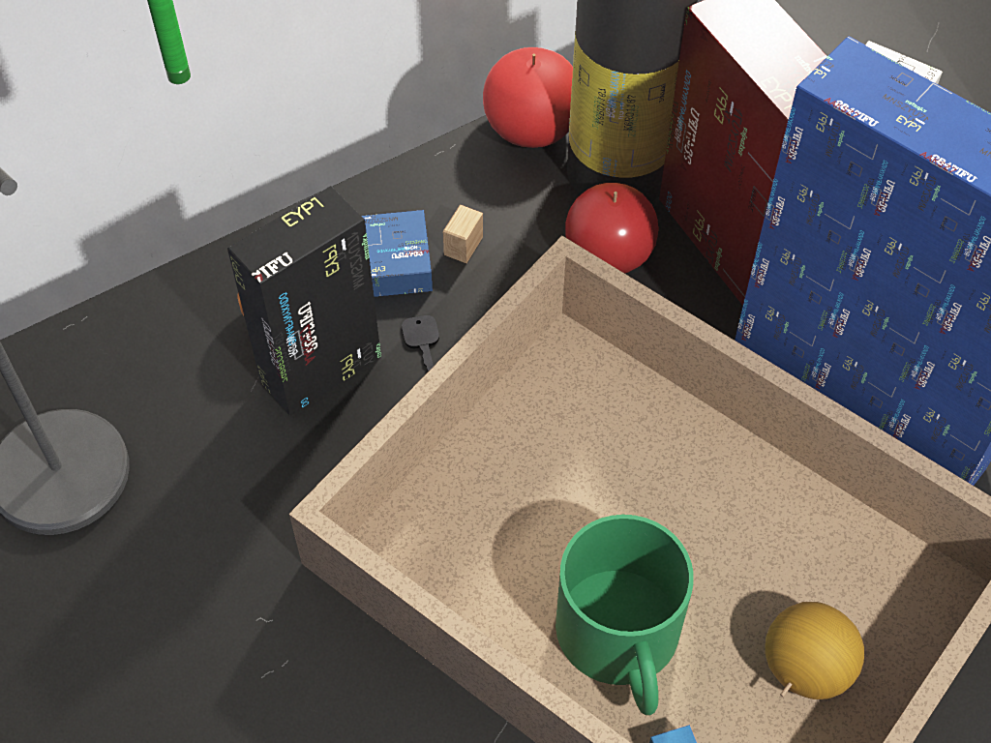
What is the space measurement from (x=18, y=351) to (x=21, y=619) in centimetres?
22.7

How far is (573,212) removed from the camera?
1.13 m

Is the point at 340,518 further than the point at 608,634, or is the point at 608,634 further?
the point at 340,518

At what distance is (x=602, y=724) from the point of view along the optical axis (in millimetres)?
878

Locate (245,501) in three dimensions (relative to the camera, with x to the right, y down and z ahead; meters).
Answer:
(-0.181, 0.094, 1.047)

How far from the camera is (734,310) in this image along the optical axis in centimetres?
114.1

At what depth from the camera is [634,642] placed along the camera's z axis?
2.978 ft

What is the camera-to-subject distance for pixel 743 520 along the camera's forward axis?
3.394ft

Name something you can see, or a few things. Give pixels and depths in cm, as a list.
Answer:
- block [463,233]: 114.2 cm

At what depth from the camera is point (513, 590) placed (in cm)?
100.5

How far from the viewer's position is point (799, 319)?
1.00m

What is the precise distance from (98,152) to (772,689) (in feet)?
2.42

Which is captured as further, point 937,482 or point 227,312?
point 227,312

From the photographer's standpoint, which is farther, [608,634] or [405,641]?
[405,641]

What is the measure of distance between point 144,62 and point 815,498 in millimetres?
662

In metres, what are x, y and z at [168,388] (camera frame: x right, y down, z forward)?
(-0.248, 0.013, 1.100)

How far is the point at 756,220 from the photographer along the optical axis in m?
1.06

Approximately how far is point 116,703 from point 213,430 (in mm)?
216
